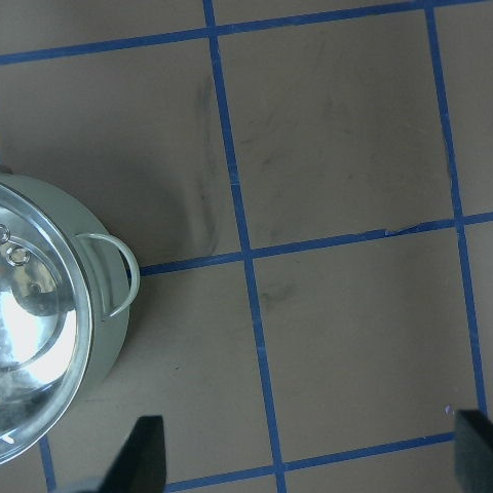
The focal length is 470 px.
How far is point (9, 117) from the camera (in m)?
0.487
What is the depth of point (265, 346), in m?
0.517
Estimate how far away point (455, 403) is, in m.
0.535
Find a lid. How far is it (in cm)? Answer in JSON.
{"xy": [15, 324], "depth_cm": 41.7}
